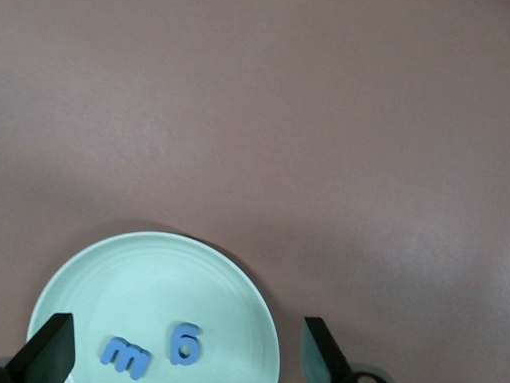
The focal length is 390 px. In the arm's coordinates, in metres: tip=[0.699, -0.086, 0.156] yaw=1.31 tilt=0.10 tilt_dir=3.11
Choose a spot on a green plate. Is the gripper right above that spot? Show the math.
Green plate: at (190, 256)
Going straight down, the gripper lands at: (205, 267)
Error right in the image ≈ -0.012 m
Error up in the image ≈ 0.009 m
Image right, in the arm's axes = (cos(yaw), sin(yaw)) = (cos(1.31), sin(1.31)) = (0.258, 0.966)
Image up, in the arm's axes = (-sin(yaw), cos(yaw)) = (-0.966, 0.258)
Move = error right × image right + error up × image up = -0.012 × (0.258, 0.966) + 0.009 × (-0.966, 0.258) = (-0.012, -0.009) m
Target = tip + move = (0.699, -0.086) + (-0.012, -0.009) = (0.687, -0.095) m
Distance to move = √((-0.012)² + (-0.009)²) = 0.015 m
Lined up (within 0.02 m)? 0.015 < 0.02, so yes
